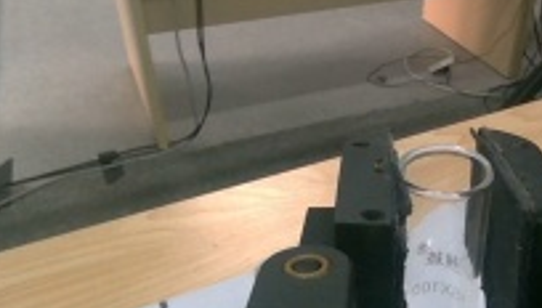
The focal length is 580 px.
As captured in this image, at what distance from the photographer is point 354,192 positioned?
87 millimetres

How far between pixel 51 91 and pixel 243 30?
726 millimetres

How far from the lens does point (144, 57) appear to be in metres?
1.544

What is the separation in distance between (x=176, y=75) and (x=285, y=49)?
553mm

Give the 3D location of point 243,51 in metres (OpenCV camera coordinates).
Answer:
(-0.091, -0.370, 2.155)

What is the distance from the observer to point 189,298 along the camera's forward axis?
12.59 inches

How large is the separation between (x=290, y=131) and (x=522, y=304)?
161.4 centimetres

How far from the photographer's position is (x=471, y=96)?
1795 millimetres

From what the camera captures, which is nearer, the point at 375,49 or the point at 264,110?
the point at 264,110

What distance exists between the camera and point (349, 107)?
178.0 cm

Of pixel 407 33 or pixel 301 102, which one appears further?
pixel 407 33

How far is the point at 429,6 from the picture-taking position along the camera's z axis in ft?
7.449

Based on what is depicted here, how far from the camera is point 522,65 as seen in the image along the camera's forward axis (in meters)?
1.834

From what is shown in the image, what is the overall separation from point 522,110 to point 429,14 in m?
1.912

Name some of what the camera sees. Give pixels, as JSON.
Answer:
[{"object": "clear glass test tube", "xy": [439, 290]}]

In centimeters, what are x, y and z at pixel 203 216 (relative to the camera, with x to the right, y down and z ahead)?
(-4.4, 4.3, 40.5)

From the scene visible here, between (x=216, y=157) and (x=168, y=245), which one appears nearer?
(x=168, y=245)

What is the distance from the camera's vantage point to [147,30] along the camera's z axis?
4.895ft
